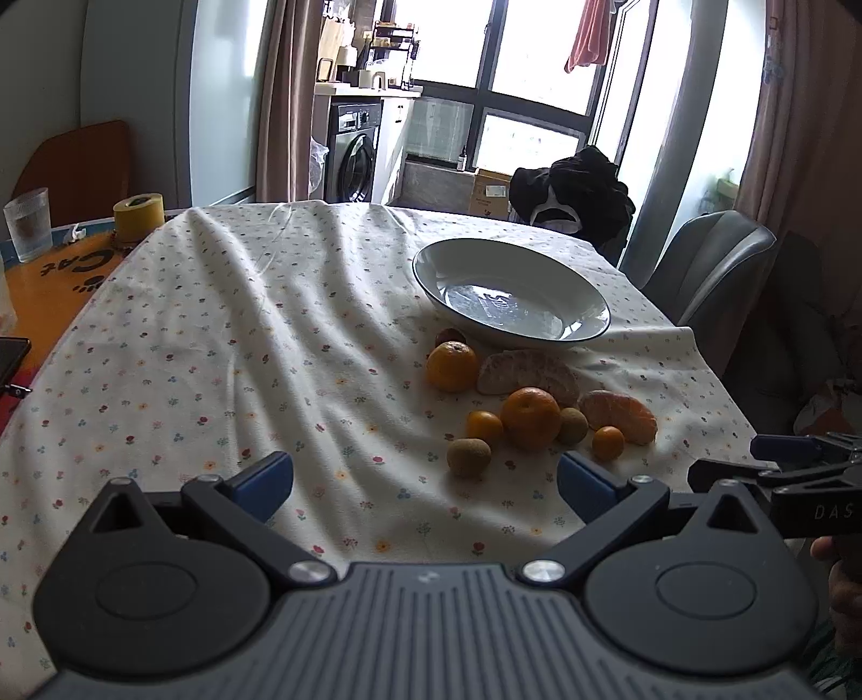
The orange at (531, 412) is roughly 1.6 inches across.
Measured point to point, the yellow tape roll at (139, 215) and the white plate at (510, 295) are 20.0 inches apart.
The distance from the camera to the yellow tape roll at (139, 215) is 16.7 inches.
